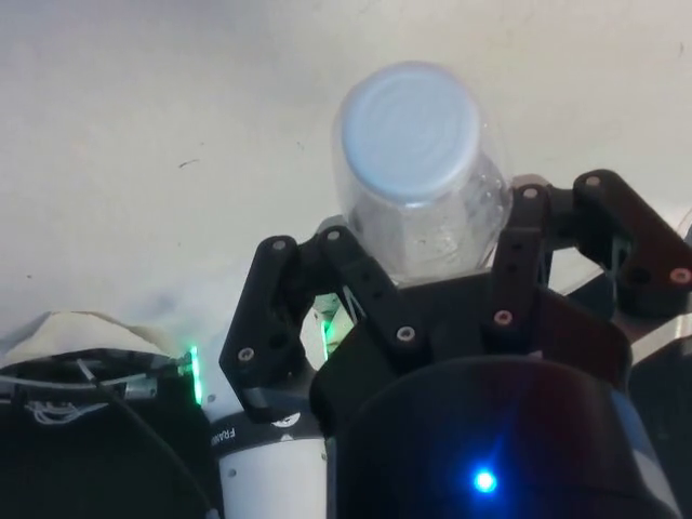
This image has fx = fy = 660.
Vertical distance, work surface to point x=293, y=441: 159 mm
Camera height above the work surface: 258 mm
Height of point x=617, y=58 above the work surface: 0 mm
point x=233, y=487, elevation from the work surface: 188 mm
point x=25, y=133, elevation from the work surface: 0 mm
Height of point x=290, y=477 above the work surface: 191 mm
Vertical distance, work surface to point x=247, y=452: 160 mm
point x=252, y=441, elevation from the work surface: 152 mm
